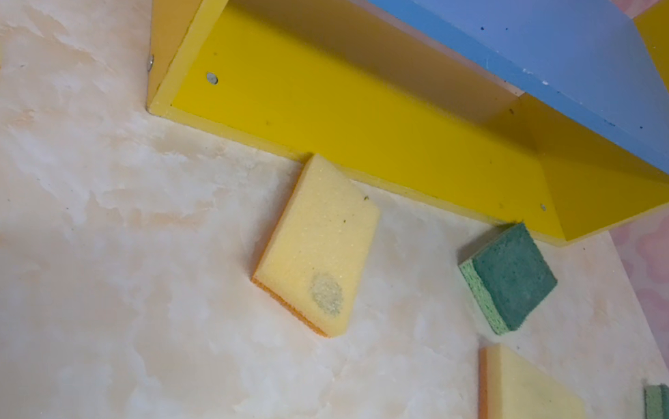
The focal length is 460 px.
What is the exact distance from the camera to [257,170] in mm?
341

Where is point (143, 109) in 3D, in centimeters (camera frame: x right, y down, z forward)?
(-13.0, -6.3, 29.7)

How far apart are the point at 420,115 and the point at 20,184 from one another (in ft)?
1.241

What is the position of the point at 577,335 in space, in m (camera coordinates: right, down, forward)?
(0.255, 0.130, 0.542)

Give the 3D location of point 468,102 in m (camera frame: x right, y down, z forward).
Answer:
(0.147, -0.112, 0.577)

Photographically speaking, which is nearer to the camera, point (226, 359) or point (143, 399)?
point (143, 399)

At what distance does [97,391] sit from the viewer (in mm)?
208

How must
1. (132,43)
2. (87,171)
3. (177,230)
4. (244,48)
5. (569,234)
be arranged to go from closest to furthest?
(87,171), (177,230), (132,43), (244,48), (569,234)

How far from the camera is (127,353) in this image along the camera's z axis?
0.225 m

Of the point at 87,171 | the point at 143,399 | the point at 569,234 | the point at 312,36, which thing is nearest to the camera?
the point at 143,399

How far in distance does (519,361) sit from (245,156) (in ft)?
0.922

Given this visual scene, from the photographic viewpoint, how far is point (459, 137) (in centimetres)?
52.9

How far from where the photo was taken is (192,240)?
11.02 inches

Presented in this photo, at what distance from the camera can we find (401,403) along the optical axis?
0.338 m

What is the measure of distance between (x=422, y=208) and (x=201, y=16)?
276 mm

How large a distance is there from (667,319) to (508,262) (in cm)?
37.9

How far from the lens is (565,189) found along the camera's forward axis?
60.5 cm

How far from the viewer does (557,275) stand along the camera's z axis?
0.572m

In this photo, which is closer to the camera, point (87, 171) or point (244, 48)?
point (87, 171)

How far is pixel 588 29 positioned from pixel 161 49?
37.4 centimetres

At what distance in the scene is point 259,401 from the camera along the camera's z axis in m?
0.265

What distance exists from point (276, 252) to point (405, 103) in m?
0.252
